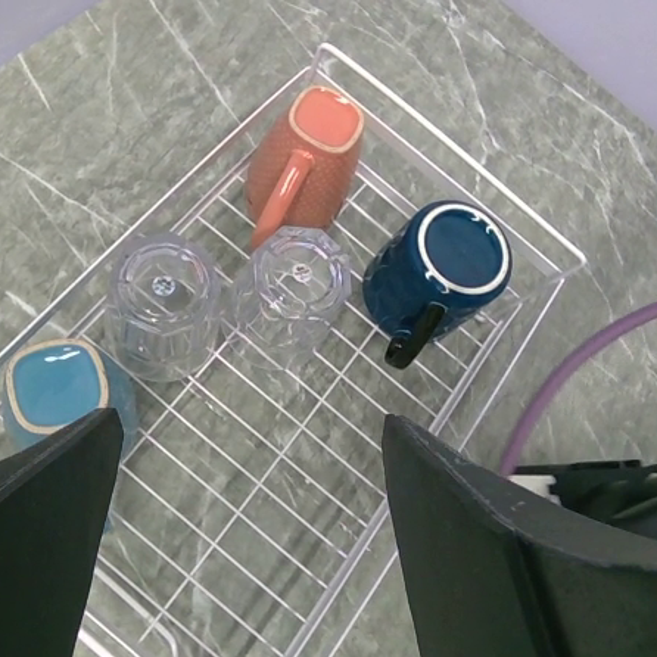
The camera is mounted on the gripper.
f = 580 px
Query: Can you estimate how wide the navy mug actually is? Use m. Roughly is fine. Number only.
Result: 0.08
Query: How long does the navy mug measure from end to end? Use m. Roughly is fine. Number only.
Result: 0.12
